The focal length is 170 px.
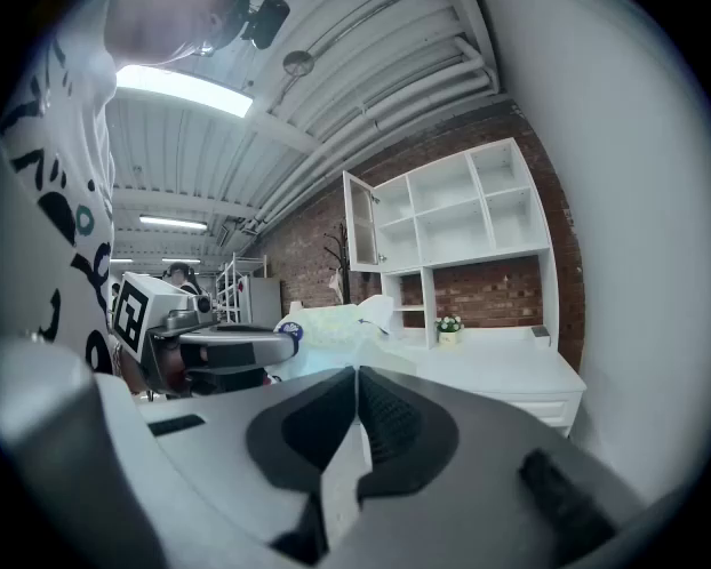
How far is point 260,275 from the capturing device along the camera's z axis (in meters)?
3.33

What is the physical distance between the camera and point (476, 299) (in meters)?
1.05

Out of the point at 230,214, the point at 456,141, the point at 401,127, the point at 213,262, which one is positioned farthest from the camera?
the point at 213,262

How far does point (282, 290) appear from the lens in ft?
9.15

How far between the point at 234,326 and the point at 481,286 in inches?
51.83

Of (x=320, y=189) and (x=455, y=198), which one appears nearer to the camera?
(x=455, y=198)

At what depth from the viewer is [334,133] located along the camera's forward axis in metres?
1.60

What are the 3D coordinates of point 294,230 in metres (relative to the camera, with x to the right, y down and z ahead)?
(-0.967, -0.858, 2.578)

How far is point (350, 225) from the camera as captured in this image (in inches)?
38.88

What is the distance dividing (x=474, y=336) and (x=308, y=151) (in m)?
2.41

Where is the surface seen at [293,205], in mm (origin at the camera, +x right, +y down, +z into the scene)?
(-946, -1204, 2399)

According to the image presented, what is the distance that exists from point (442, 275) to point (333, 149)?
168.4 cm

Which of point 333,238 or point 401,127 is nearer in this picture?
point 401,127

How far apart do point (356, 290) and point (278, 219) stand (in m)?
2.22

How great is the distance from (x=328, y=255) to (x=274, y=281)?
1.25m

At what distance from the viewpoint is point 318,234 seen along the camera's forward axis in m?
2.18

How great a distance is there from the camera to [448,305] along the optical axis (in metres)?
1.18

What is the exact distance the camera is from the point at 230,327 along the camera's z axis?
0.16 meters

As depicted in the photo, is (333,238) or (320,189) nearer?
(333,238)

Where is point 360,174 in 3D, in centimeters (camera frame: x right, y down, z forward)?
(5.6, -123.7, 173.9)

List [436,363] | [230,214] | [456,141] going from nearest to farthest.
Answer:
[436,363] → [456,141] → [230,214]

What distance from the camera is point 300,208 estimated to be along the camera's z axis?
250.9cm

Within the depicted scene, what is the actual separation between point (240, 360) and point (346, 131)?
182.7cm
